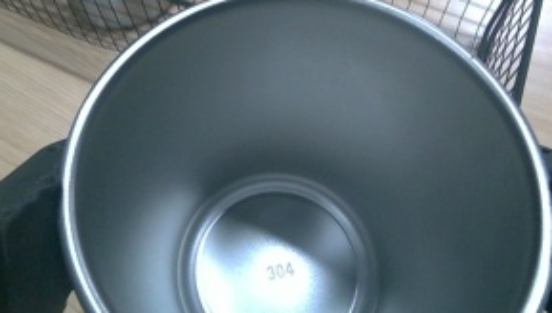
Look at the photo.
**Question:** How far is the steel cup seen at <308, 176> from where the picture was taken? Tell me briefly.
**Answer:** It's roughly 12.0 centimetres from the lens.

**Question:** How far is the surface at <274, 94> from where the picture was taken? Tell me briefly.
**Answer:** It's roughly 10.0 centimetres from the lens.

**Question:** How far is the surface at <277, 48> from where the picture was taken? Tell me briefly.
**Answer:** It's roughly 9.3 centimetres from the lens.

**Question:** How far is the surface at <291, 42> from where the picture was taken? Tell me briefly.
**Answer:** It's roughly 9.2 centimetres from the lens.

**Question:** How far is the surface at <283, 134> from where the picture was taken? Tell me briefly.
**Answer:** It's roughly 10.9 centimetres from the lens.

**Question:** How far is the surface at <41, 201> from where the picture was taken? Tell me briefly.
**Answer:** It's roughly 6.4 centimetres from the lens.

**Question:** Given 20 centimetres, is the surface at <193, 98> nearer the camera than that?
**Answer:** yep

